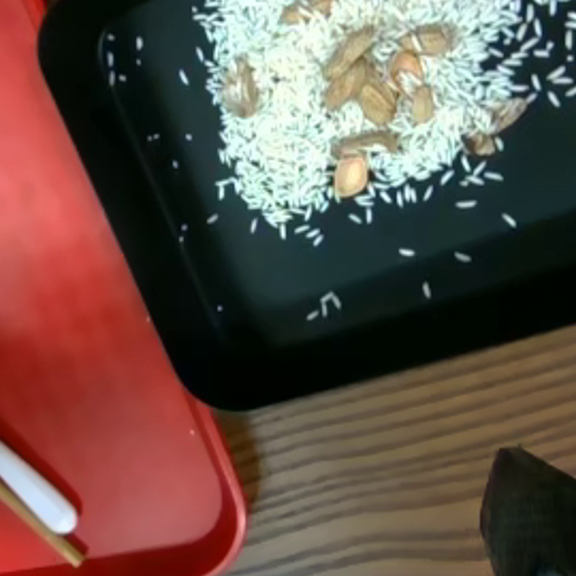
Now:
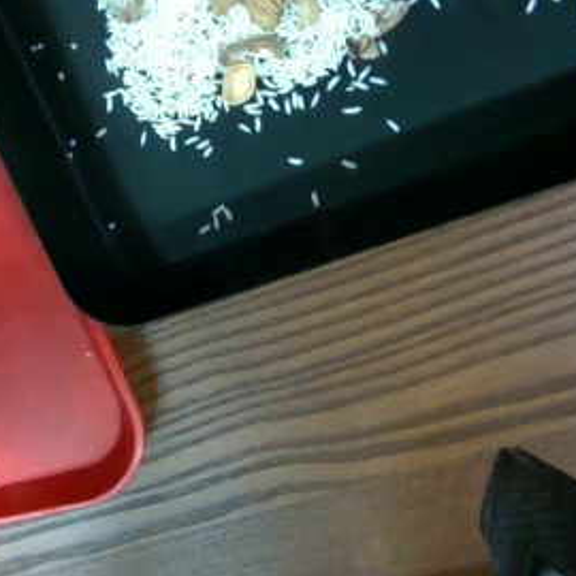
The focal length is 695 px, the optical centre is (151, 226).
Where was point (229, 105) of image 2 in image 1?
[340, 196]
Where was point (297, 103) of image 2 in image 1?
[409, 196]
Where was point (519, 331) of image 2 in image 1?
out of view
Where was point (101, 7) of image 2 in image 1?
[216, 101]
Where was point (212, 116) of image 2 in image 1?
[322, 206]
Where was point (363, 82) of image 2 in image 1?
[478, 177]
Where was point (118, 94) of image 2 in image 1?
[230, 183]
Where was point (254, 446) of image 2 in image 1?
[359, 537]
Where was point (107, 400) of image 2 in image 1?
[209, 479]
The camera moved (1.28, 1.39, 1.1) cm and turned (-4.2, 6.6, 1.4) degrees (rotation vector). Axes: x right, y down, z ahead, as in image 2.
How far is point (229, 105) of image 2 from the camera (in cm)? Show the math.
Match in image 1: (340, 196)
Lens distortion: small
With the camera's turn undone = (340, 196) rotated by (4.2, -6.6, -1.4) degrees = (256, 142)
Parallax in y = 142 - 105 = 37 px
Pixels from centre = 142 - 226 = -84 px
Depth = (focal length * move down - pixels from centre * move ahead) / parallax = (695 * 1.39 - (-84) * 1.1) / 37 = (966.05 - (-92.4)) / 37 = 1058.45 / 37 = 28.6 cm
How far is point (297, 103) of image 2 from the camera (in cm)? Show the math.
Match in image 1: (409, 196)
Lens distortion: small
With the camera's turn undone = (409, 196) rotated by (4.2, -6.6, -1.4) degrees = (321, 141)
Parallax in y = 141 - 103 = 38 px
Pixels from centre = 141 - 226 = -85 px
Depth = (focal length * move down - pixels from centre * move ahead) / parallax = (695 * 1.39 - (-85) * 1.1) / 38 = (966.05 - (-93.5)) / 38 = 1059.55 / 38 = 27.9 cm
